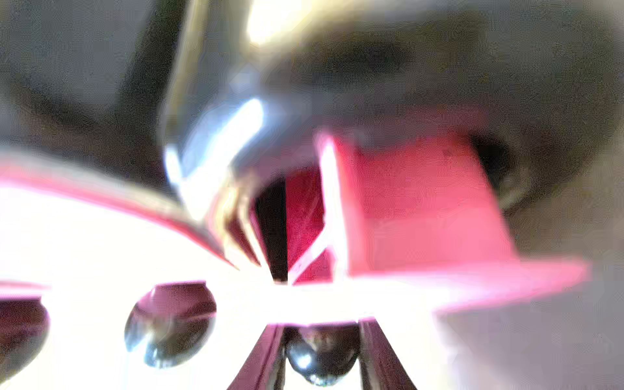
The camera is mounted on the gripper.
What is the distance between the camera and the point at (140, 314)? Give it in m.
Approximately 0.078m.

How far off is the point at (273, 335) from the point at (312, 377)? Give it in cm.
I'd say 2.2cm.

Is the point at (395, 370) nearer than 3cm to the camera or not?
No

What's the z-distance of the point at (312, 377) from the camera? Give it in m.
It's roughly 0.081m from the lens.

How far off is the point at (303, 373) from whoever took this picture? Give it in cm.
The point at (303, 373) sits about 8.3cm away.

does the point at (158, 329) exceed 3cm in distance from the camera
Yes

